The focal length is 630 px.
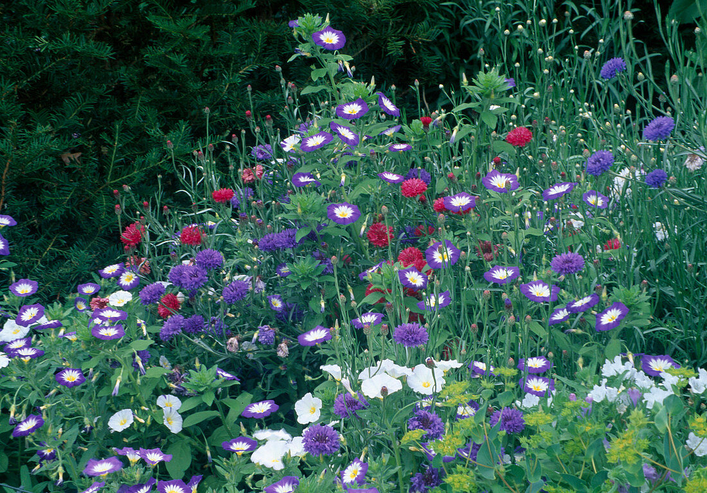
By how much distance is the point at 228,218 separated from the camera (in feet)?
8.44

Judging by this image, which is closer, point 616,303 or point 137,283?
point 616,303

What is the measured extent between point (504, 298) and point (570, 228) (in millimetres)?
446

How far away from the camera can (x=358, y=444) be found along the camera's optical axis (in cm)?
163

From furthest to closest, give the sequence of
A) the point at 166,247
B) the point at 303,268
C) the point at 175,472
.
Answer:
the point at 166,247, the point at 303,268, the point at 175,472

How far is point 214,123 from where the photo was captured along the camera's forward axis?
362cm

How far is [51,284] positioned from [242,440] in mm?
1856

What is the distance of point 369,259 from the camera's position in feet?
7.89

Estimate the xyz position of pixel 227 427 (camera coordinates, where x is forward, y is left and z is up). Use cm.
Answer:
(184, 37, -53)

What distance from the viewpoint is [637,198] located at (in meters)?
2.22

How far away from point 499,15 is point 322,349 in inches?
116

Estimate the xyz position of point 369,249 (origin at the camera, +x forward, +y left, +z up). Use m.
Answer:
(2.50, -0.06, -0.01)

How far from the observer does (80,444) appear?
2018mm

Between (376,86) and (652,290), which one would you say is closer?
(652,290)

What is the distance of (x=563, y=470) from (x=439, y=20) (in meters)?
3.71

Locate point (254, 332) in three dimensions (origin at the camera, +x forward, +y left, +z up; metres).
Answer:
(2.13, 0.34, -0.29)

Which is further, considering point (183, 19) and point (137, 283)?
point (183, 19)

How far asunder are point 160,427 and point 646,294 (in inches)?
64.0

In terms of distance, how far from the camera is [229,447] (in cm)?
166

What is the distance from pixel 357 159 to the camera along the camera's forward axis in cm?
244

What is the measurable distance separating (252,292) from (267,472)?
0.83m

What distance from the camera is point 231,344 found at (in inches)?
79.4

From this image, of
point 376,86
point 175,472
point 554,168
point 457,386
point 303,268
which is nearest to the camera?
point 457,386
